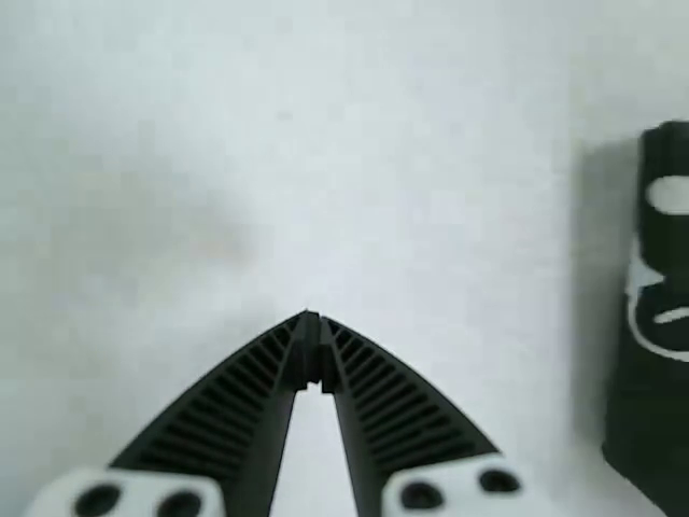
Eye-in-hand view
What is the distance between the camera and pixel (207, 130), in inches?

Pixel (207, 130) lies at roughly 5.5 inches from the camera.

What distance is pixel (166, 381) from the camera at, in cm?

The camera is separated from pixel (166, 381) by 17.6 centimeters.

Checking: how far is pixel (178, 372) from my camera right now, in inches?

The z-distance from the camera to pixel (178, 372) is 6.9 inches.

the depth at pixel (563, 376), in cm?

Pixel (563, 376) has a depth from the camera of 18.1 centimeters.

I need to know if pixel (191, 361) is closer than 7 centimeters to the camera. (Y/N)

N

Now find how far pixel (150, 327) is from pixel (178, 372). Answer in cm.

Pixel (150, 327) lies at a distance from pixel (178, 372) of about 2.0 centimeters.

